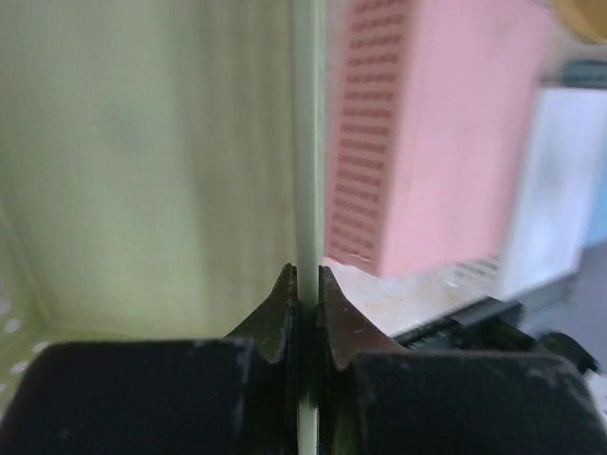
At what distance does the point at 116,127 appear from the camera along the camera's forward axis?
20.7 centimetres

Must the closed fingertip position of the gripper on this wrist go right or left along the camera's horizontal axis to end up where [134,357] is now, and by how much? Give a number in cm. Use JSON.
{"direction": "left", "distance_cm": 1.7}

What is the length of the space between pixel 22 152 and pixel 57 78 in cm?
5.2

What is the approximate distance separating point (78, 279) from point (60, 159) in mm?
81

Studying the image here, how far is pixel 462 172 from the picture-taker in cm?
34.7

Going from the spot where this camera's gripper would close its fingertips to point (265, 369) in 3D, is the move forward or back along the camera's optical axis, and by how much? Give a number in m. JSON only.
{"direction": "back", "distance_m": 0.106}

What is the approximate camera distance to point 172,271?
0.784 ft

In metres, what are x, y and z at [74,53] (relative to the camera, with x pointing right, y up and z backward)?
(-0.124, 0.093, -0.195)

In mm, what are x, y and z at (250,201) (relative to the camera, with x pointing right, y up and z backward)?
(-33, 15, -215)

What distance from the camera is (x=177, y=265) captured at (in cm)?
23.7

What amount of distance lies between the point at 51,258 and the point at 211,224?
0.115 m

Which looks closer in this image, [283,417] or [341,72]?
[283,417]

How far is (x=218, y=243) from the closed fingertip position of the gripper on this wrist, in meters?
0.097

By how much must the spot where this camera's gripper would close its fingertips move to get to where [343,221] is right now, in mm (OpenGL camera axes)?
(35, 26, -232)

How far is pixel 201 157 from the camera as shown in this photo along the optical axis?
8.20 inches

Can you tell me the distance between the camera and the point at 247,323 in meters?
0.089

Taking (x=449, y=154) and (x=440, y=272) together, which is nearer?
(x=449, y=154)

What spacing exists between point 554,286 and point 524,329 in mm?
108

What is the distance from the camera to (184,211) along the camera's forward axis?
0.222 meters

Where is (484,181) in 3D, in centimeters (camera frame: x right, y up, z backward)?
(17.6, 4.7, -37.0)

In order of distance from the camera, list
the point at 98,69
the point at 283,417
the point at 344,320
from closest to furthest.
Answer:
the point at 283,417
the point at 344,320
the point at 98,69

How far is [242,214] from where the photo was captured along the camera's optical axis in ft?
0.718

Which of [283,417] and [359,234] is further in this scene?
[359,234]

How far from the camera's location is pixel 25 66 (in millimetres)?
200

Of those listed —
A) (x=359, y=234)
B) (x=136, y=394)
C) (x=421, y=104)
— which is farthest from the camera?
(x=359, y=234)

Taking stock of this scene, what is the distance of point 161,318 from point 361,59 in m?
0.276

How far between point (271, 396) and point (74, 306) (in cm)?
25.9
